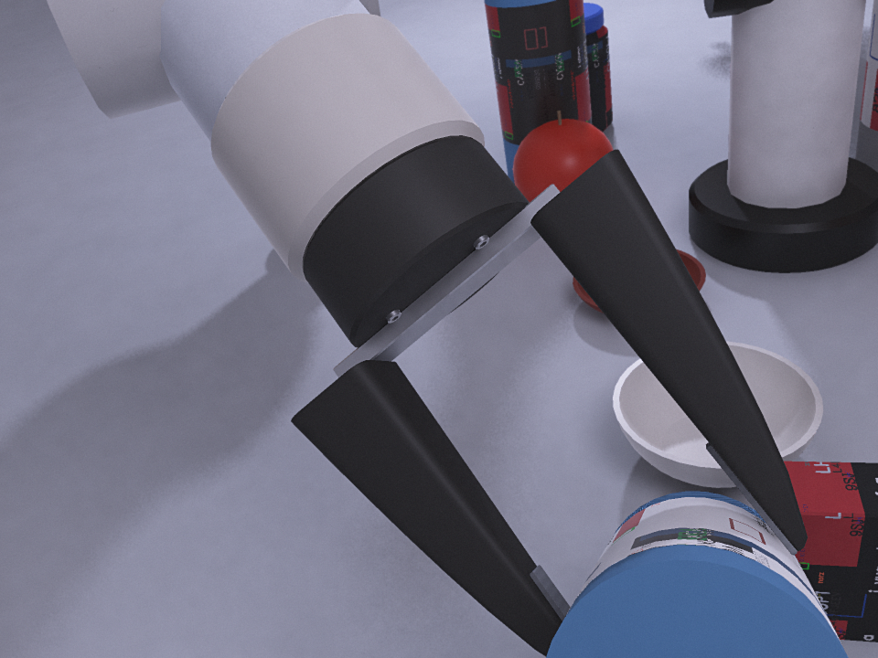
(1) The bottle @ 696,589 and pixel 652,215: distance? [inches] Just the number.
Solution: 4.1
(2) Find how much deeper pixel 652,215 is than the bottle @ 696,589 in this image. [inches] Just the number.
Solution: 2.6
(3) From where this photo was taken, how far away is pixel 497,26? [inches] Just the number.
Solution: 24.5
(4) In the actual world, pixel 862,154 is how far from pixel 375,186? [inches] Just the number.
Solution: 20.1
